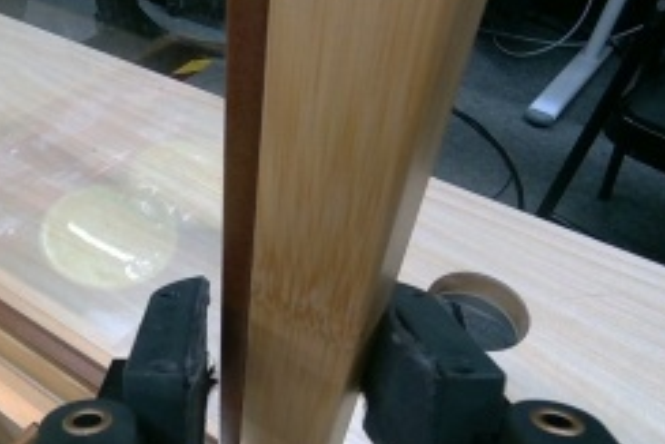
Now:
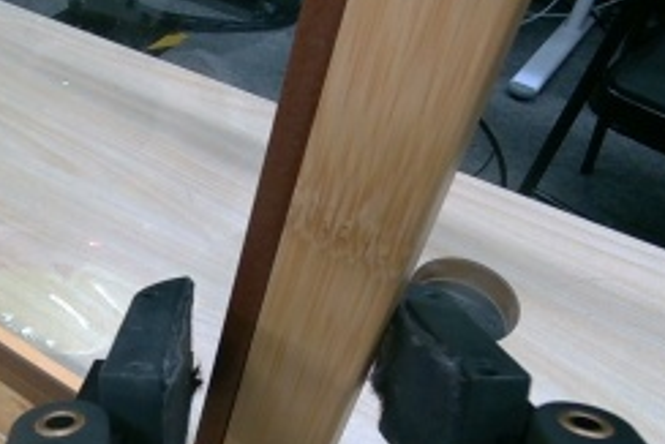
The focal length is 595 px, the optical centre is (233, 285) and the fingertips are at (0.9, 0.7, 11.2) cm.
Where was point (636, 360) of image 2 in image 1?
[639, 369]
